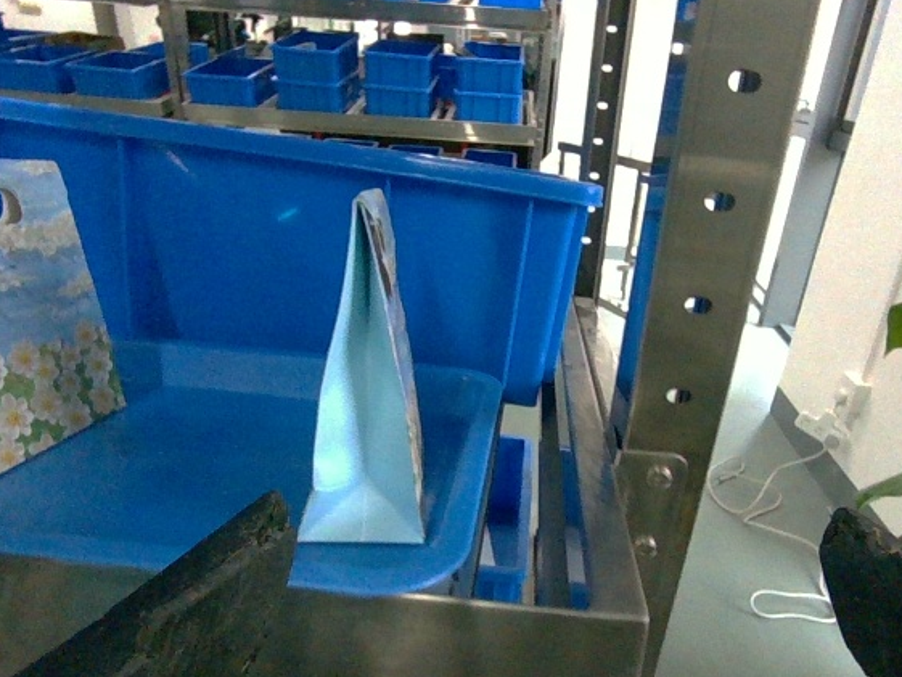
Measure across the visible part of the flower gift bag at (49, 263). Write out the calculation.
Actual size: about 16.5 cm
Edge pixels: (49, 163), (49, 446)
Size in the image = 446 - 163 = 283 px
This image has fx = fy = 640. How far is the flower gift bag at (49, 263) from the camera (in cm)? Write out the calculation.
Distance from the camera = focal length * actual size / size in the image = 640 * 16.5 / 283 = 37.3 cm
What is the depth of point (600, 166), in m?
0.891
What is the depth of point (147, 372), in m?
0.467
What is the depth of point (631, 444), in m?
0.349
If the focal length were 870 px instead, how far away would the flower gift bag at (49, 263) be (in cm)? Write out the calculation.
Distance from the camera = focal length * actual size / size in the image = 870 * 16.5 / 283 = 50.7 cm
